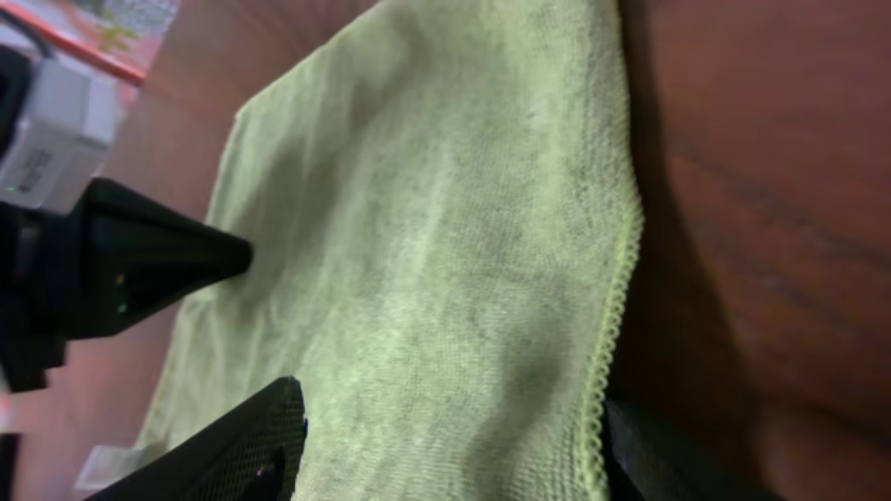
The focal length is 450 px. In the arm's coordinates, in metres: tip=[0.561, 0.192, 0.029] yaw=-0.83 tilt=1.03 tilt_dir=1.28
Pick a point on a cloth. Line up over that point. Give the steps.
Cloth: pixel (425, 192)
Spot straight below the gripper: (517, 418)
Offset right in the image ≈ -0.036 m
Offset up in the image ≈ 0.080 m
Image right, in the arm's axes = (cos(yaw), sin(yaw)) = (cos(-0.83), sin(-0.83)) = (0.675, -0.738)
Image up, in the arm's axes = (-sin(yaw), cos(yaw)) = (0.738, 0.675)
Move = offset right × image right + offset up × image up = -0.036 × (0.675, -0.738) + 0.080 × (0.738, 0.675) = (0.035, 0.081) m
New position = tip + move = (0.561, 0.192) + (0.035, 0.081) = (0.596, 0.273) m
Length of the move = √(0.035² + 0.081²) = 0.088 m
Lined up to begin with (within 0.02 m)? 0.088 ≥ 0.02, so no
